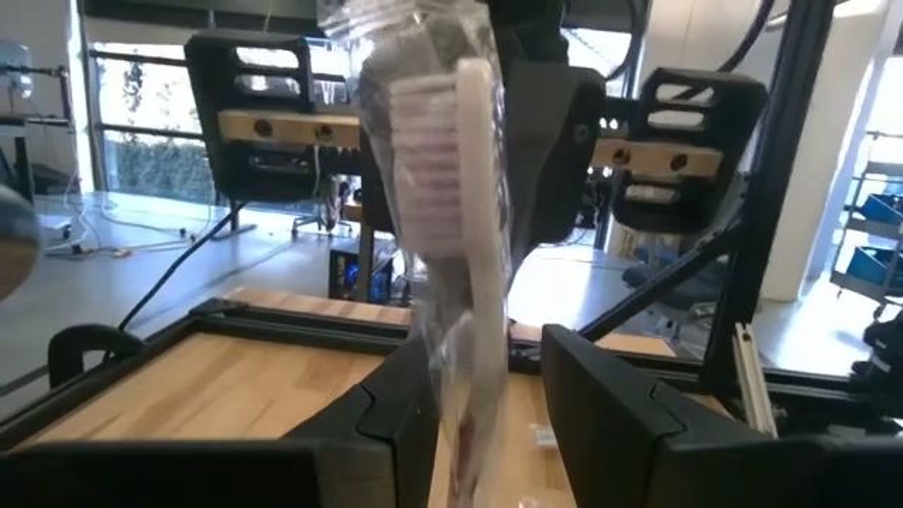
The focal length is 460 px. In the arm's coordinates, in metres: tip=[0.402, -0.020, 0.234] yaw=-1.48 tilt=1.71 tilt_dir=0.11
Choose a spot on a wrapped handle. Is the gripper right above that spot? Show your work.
Wrapped handle: pixel (473, 381)
Spot straight below the gripper: below the picture
Offset right in the picture: about -0.007 m
Offset up in the picture: about -0.026 m, after correcting for the viewing angle (in raw pixels, the point is above the landing spot)
Picture right, in the arm's axes = (cos(yaw), sin(yaw)) = (cos(-1.48), sin(-1.48)) = (0.091, -0.996)
Picture up, in the arm's axes = (-sin(yaw), cos(yaw)) = (0.996, 0.091)
Move = offset right * picture right + offset up * picture up = -0.007 * (0.091, -0.996) + (-0.026) * (0.996, 0.091) = (-0.027, 0.005) m
Target = tip + move = (0.402, -0.020) + (-0.027, 0.005) = (0.375, -0.015) m
Distance to move = sqrt((-0.027)^2 + 0.005^2) = 0.027 m
Lined up (within 0.02 m)? 0.027 >= 0.02, so no
